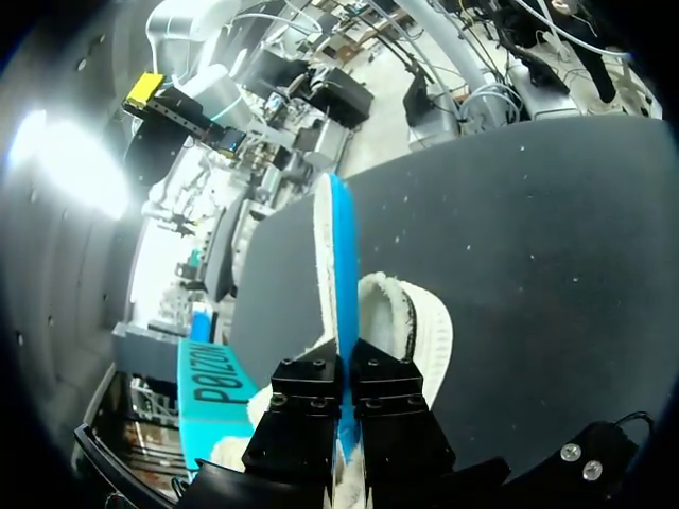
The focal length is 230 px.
Q1. Tell me the distance from the camera to the blue-edged insole at <340, 255>. Report lengths in meters. Number only.
A1. 0.098

Q2. the depth at the surface at <464, 423>? Report lengths in meters. Number only.
A2. 0.107

Q3. I'd like to know the distance between the surface at <495, 215> and the blue-edged insole at <340, 255>. Report lengths in meters. Number only.
A3. 0.124

Q4. Which has the lower depth value, the surface at <495, 215> or the surface at <161, 339>?
A4. surface at <495, 215>

Q5. how far is the surface at <397, 188> from the surface at <309, 323> in real life
Report lengths in meters. Number only.
A5. 0.197

